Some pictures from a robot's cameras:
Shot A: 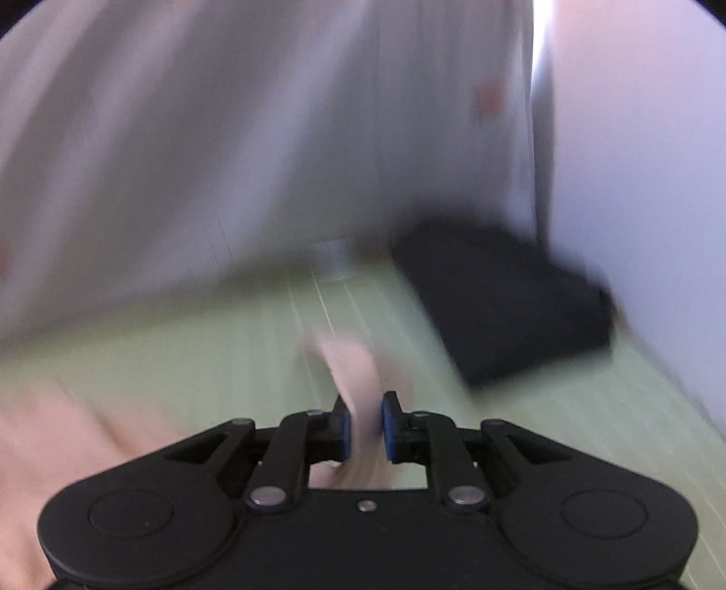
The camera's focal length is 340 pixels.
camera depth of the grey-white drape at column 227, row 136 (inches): 14.2
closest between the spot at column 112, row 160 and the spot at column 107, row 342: spot at column 112, row 160
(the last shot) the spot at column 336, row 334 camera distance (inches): 15.8
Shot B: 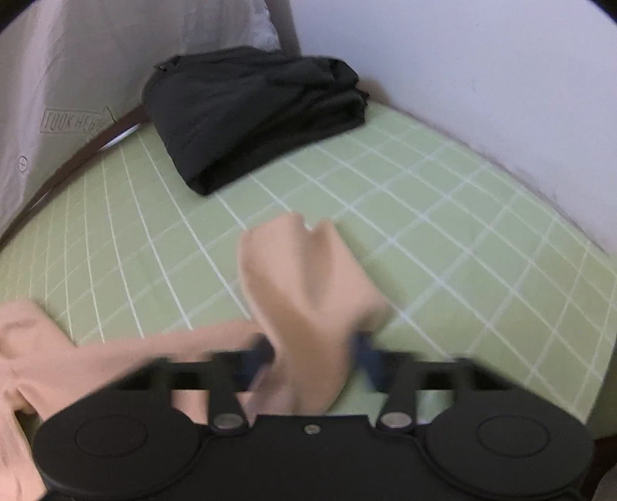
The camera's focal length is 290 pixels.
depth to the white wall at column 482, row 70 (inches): 8.0
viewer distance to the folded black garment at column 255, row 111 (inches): 9.9
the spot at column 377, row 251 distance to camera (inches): 8.2
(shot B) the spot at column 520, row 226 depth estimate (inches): 8.3
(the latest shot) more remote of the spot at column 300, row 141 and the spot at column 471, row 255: spot at column 300, row 141
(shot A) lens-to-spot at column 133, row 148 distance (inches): 12.7
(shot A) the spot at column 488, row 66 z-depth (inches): 14.9
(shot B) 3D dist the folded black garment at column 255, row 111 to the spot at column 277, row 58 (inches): 6.5
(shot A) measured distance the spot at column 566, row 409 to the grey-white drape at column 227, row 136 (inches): 19.9
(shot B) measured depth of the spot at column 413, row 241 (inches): 8.3
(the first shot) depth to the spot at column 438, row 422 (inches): 3.6
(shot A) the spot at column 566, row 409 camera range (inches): 11.2
